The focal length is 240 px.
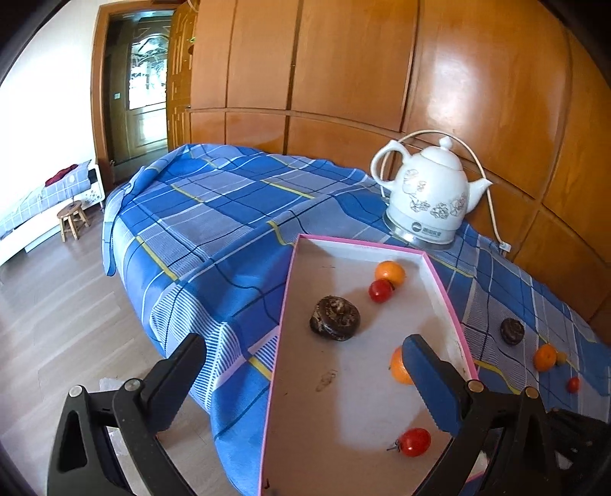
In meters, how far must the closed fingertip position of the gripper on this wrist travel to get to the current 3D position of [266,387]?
0.092

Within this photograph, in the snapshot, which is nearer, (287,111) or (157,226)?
(157,226)

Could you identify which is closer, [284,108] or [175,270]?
[175,270]

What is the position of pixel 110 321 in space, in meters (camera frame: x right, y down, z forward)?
(-0.829, 0.238, 0.737)

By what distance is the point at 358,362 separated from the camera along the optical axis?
0.203 m

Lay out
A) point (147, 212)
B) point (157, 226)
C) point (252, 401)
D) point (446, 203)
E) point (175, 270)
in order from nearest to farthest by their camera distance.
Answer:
point (252, 401) → point (175, 270) → point (446, 203) → point (157, 226) → point (147, 212)

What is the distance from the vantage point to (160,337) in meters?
0.242

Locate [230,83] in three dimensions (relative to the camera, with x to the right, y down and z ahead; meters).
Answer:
(-0.306, -0.759, 0.722)

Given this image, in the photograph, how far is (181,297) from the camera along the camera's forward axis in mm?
230

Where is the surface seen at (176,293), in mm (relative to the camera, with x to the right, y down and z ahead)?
(-142, 31, 234)

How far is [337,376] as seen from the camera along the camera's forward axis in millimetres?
191

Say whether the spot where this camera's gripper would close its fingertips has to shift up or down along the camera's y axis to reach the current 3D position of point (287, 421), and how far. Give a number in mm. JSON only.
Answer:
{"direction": "down", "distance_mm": 87}

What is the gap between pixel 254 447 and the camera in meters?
0.144

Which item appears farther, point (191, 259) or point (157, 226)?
point (157, 226)

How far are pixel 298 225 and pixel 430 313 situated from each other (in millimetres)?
233

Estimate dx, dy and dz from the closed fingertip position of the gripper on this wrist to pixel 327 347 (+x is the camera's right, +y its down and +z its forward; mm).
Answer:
(22, 43, 83)

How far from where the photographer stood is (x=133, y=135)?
102.20 inches

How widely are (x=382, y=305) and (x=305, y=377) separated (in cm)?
12.9

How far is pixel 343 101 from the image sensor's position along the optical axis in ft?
1.735

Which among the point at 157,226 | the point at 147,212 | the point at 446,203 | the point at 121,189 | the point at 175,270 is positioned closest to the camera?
the point at 175,270

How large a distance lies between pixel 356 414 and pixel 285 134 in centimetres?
79.3

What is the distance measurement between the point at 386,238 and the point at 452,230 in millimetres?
128

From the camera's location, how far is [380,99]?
0.463 m

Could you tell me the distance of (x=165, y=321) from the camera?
234 millimetres

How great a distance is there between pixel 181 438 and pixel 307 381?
68.0 centimetres

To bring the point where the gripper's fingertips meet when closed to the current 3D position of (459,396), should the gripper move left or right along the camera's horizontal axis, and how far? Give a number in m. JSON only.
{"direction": "right", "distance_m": 0.052}

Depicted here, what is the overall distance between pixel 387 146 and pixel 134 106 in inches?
164.34
